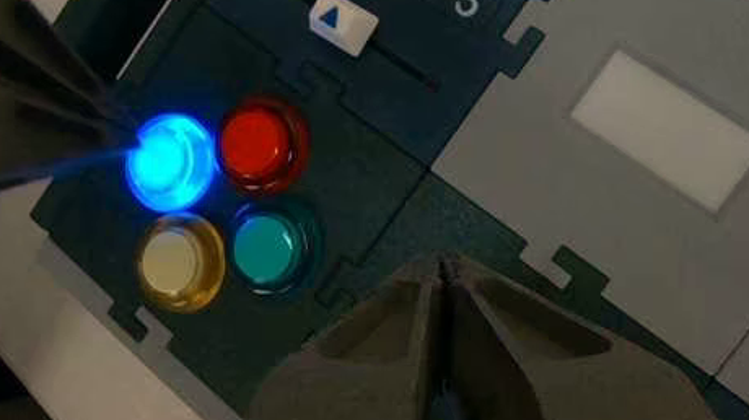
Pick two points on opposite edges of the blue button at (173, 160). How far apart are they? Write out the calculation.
Actual span ≈ 3.3 cm
Edges: (135, 199), (205, 128)
Apparent span = √((205 - 135)² + (199 - 128)²) = 100 px
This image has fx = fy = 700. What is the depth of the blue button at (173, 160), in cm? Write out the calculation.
Distance from the camera = focal length · actual span / apparent span = 700 · 3.3 / 100 = 23.1 cm
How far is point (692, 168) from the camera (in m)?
0.19
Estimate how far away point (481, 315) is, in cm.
10.2
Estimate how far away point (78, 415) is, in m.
0.33
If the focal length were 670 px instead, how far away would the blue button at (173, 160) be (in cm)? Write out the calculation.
Distance from the camera = focal length · actual span / apparent span = 670 · 3.3 / 100 = 22.1 cm
